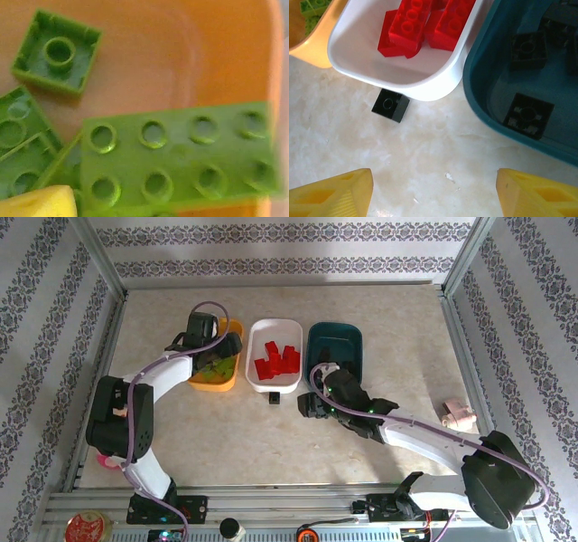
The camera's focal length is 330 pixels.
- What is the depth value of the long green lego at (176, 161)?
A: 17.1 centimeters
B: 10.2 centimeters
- B
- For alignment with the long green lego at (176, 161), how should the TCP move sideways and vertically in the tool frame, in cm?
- Left 0.6 centimeters, up 0.5 centimeters
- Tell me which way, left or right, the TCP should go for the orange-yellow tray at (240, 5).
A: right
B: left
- A
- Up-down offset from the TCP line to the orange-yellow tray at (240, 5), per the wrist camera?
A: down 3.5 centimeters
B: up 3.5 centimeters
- B
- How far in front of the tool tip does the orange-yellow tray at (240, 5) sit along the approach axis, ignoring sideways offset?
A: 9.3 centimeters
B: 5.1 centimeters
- A
